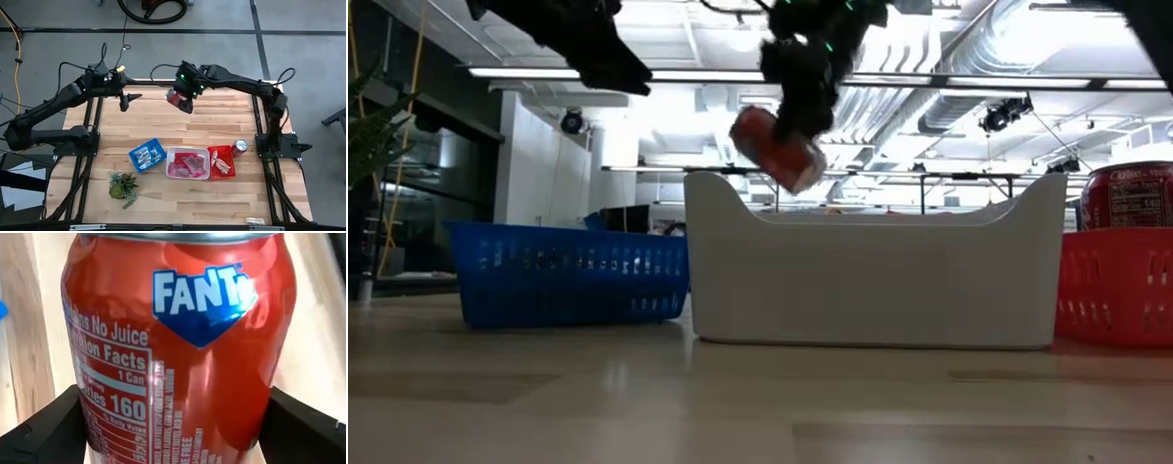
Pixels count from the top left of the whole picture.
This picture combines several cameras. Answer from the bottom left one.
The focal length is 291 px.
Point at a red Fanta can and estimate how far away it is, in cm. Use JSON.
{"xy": [178, 349], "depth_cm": 6.4}
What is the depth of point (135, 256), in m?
0.061
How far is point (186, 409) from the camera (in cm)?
7.2
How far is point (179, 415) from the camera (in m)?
0.073
